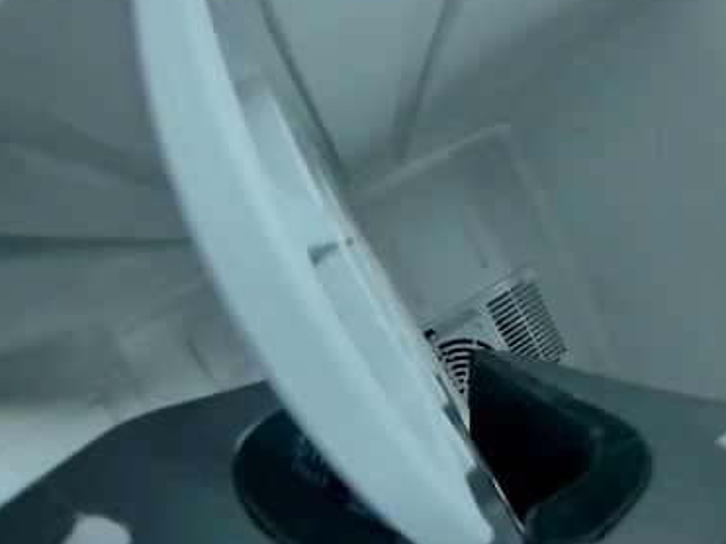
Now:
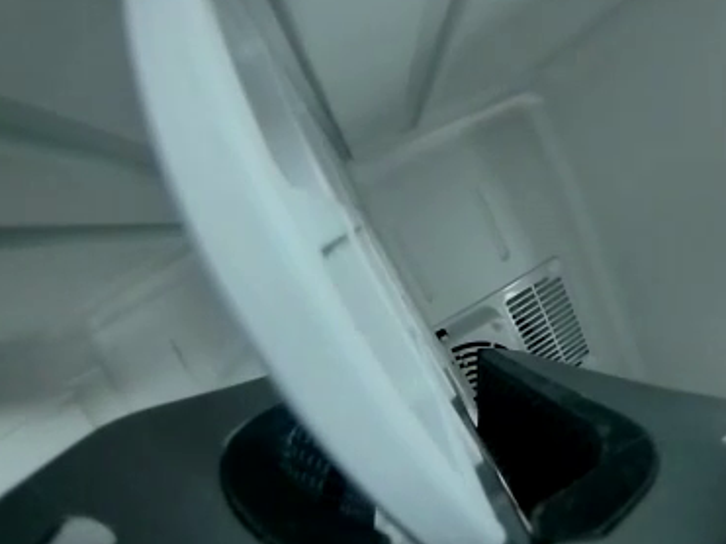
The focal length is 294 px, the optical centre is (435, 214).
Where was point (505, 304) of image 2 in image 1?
[486, 306]
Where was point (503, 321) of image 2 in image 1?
[485, 321]
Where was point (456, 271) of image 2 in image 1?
[442, 277]
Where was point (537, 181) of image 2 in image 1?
[511, 199]
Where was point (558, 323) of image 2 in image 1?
[535, 323]
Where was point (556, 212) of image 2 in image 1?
[530, 225]
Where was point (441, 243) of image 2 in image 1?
[428, 254]
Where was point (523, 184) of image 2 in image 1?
[499, 202]
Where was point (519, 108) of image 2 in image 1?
[495, 136]
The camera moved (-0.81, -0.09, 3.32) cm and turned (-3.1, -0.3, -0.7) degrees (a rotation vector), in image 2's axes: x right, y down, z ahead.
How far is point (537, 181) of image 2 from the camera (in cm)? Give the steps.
Match in image 1: (511, 199)
Lens distortion: small
Corrected for the turn = (511, 199) rotated by (3.1, 0.3, 0.7) degrees = (513, 184)
Shift in x = 513 − 537 = -24 px
Pixels from centre = 513 − 435 = 78 px
Depth = (focal length × move right − pixels from centre × move ahead) ÷ shift = (294 × (-0.81) − 78 × 3.32) ÷ (-24) = (-238.14 − 258.96) ÷ (-24) = -497.1 ÷ (-24) = 20.7 cm
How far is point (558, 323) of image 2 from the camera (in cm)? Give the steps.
Match in image 1: (535, 323)
Lens distortion: too large to triangulate
Depth by eye ≈ 21.0 cm
